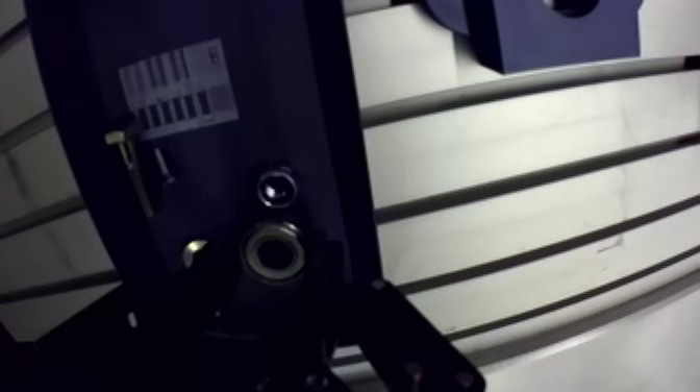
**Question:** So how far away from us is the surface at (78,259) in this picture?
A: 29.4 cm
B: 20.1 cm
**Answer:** B

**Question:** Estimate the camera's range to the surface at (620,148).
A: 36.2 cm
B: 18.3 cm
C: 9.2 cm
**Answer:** B

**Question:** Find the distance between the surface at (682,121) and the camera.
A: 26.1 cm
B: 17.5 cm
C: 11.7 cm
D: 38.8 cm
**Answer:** B

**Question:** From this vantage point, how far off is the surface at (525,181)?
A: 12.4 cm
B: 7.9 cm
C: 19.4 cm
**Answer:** C

